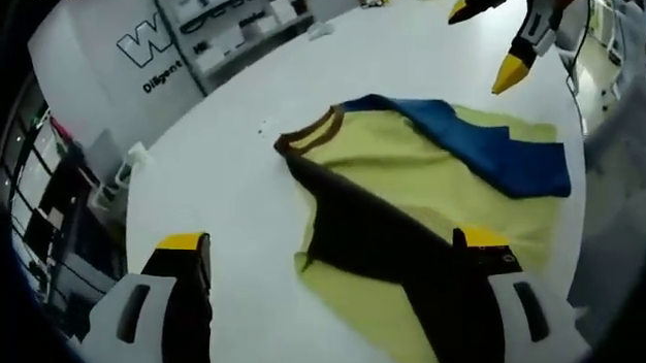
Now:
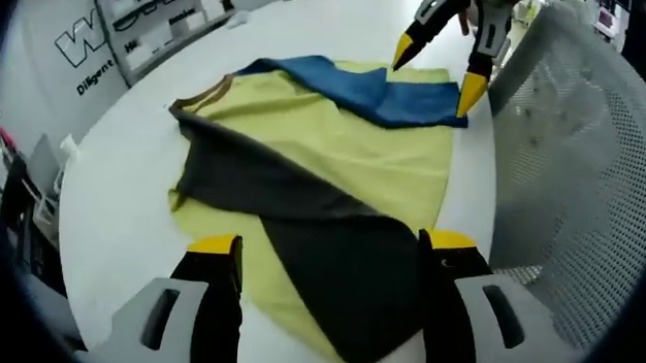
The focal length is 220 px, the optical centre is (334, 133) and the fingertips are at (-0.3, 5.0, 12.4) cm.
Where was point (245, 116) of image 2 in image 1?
[368, 168]
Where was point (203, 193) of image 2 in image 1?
[336, 258]
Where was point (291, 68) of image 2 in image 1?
[414, 115]
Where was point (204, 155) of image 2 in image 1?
[334, 217]
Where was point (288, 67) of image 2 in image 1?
[410, 113]
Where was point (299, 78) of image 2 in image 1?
[427, 132]
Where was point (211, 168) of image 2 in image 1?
[344, 233]
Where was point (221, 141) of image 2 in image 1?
[353, 204]
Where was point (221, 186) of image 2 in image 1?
[357, 253]
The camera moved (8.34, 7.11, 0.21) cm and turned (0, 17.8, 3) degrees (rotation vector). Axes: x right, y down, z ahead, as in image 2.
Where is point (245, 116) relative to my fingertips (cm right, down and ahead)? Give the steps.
In image 1: (368, 168)
Lens distortion: too large to triangulate
Estimated depth: about 28.5 cm
Right of the camera: about -12.3 cm
Down from the camera: about -2.4 cm
From the fingertips = (right, down, depth) - fingertips = (-12.3, -2.4, 28.5) - (-0.3, 5.0, 12.4) = (-12.0, -7.4, 16.1) cm
Between the fingers? no
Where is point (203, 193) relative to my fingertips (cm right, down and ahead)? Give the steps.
In image 1: (336, 258)
Lens distortion: too large to triangulate
Estimated depth: about 19.3 cm
Right of the camera: about -13.6 cm
Down from the camera: about 6.3 cm
From the fingertips = (right, down, depth) - fingertips = (-13.6, 6.3, 19.3) - (-0.3, 5.0, 12.4) = (-13.3, 1.3, 6.9) cm
Between the fingers? no
